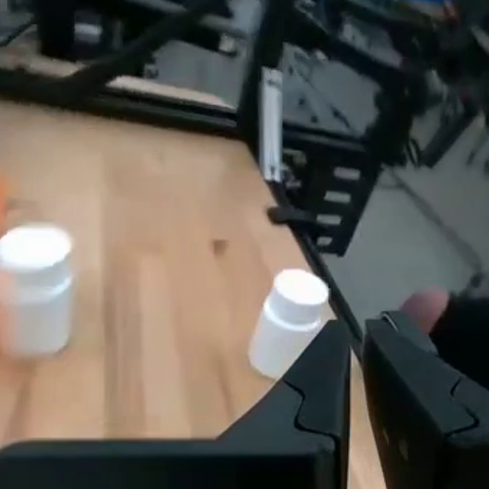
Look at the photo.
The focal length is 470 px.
Set the gripper width for the round white cap seen at (297, 297): how wide is it? 3.4 cm
